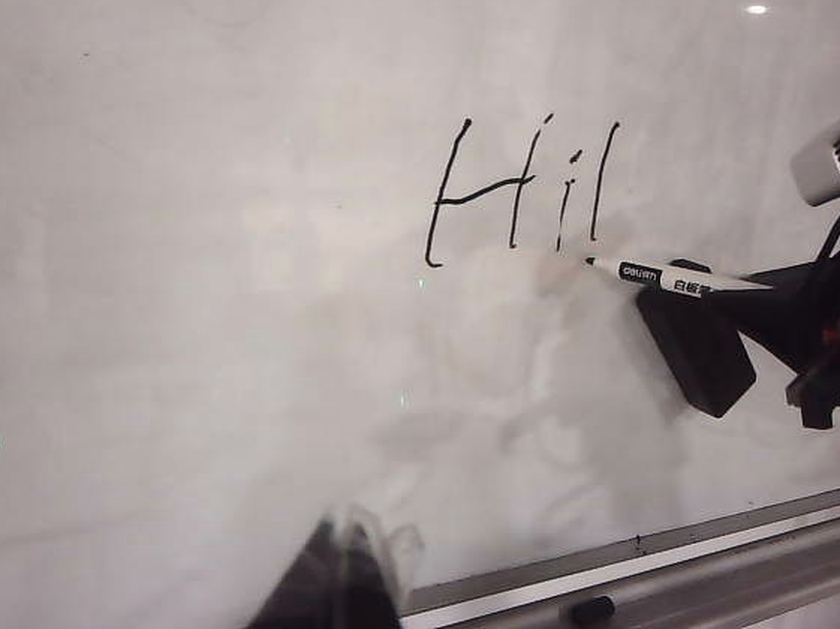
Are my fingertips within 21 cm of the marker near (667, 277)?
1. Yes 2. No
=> 2
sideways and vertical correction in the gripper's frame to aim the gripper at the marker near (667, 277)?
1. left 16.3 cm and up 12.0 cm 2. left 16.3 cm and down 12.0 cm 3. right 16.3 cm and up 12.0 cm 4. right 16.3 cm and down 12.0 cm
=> 4
